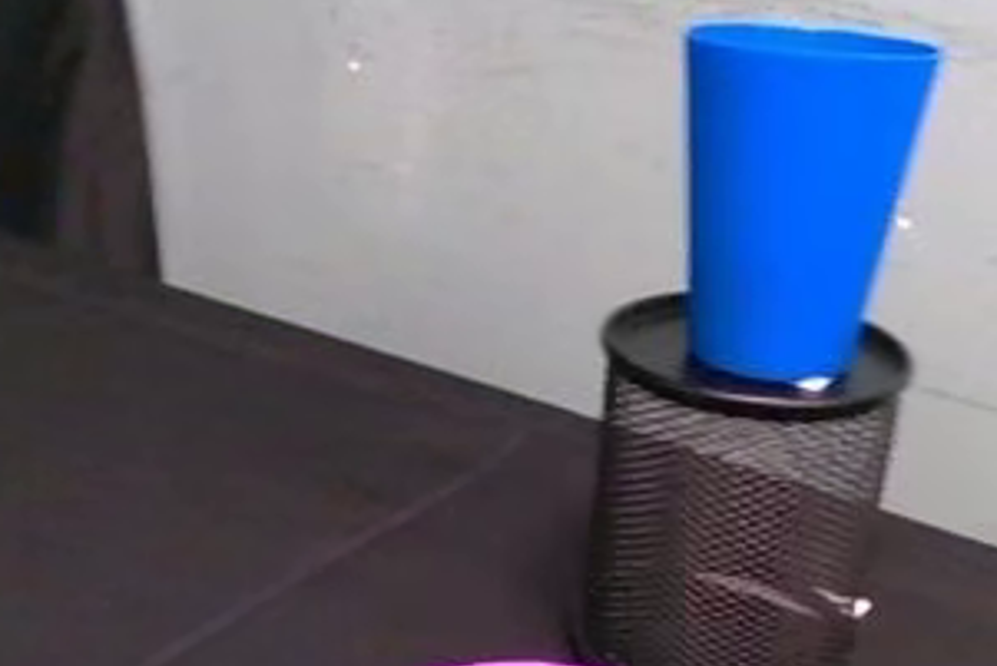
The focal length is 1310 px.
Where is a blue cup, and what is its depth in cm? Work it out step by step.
Location: (803, 117)
Edges: (689, 197), (894, 212)
Span in pixels = √((894 - 689)² + (212 - 197)²) = 206 px
Real span ≈ 5.0 cm
Depth = focal length × real span / span in pixels = 1310 × 5.0 / 206 = 31.8 cm
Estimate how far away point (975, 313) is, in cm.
72.3
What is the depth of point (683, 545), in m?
0.35
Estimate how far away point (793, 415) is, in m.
0.33
